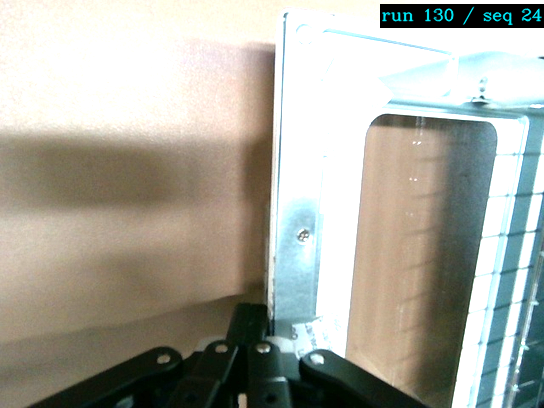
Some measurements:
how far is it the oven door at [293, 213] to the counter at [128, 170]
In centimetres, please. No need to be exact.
Approximately 7 cm.
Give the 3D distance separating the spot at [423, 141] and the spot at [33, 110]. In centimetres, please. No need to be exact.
Approximately 20 cm.
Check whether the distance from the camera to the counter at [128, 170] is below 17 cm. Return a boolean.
True
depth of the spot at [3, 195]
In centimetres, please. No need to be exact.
Approximately 12 cm.
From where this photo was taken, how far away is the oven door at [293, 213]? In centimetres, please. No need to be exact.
Approximately 13 cm.
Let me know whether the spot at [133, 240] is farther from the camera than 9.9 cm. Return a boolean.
True
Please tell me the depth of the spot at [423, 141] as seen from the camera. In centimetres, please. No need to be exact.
Approximately 20 cm.
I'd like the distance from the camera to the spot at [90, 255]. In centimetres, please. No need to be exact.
Approximately 13 cm.
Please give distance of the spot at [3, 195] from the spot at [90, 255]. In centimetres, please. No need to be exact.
Approximately 4 cm.
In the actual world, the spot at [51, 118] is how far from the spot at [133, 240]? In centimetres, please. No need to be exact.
Approximately 6 cm.
